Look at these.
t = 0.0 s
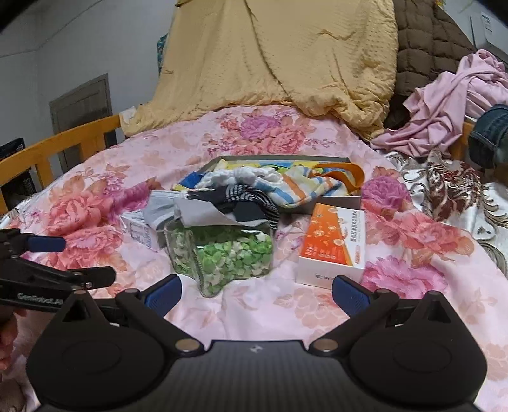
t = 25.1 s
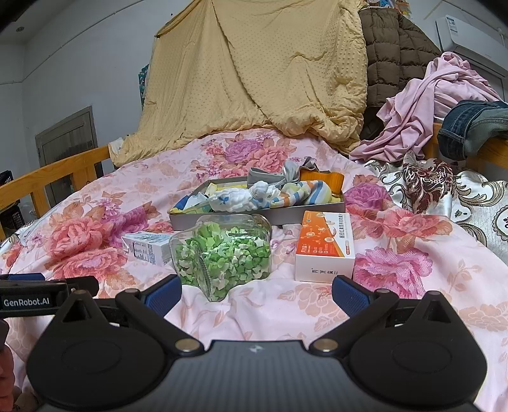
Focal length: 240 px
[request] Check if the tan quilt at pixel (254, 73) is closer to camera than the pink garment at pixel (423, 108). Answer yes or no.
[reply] no
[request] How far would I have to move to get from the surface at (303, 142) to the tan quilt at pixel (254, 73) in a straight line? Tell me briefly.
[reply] Around 18.3 in.
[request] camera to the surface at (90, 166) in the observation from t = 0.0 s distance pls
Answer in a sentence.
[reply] The camera is 17.3 in from the surface at (90, 166) in the observation from t = 0.0 s.
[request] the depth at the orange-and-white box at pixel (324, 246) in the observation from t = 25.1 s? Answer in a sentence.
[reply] It's roughly 11.4 in from the lens.
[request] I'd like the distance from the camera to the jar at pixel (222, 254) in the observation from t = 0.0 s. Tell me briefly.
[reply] Approximately 10.5 in.
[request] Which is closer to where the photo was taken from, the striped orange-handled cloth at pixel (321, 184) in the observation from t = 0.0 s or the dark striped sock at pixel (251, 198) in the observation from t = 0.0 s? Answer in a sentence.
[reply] The dark striped sock is closer to the camera.
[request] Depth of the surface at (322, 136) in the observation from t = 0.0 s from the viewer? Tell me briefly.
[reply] Depth: 27.4 in.
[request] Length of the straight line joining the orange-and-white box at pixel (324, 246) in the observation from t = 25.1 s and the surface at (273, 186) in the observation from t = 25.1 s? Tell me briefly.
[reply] approx 6.7 in
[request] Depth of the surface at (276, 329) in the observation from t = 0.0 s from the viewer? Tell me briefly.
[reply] About 8.6 in from the camera.
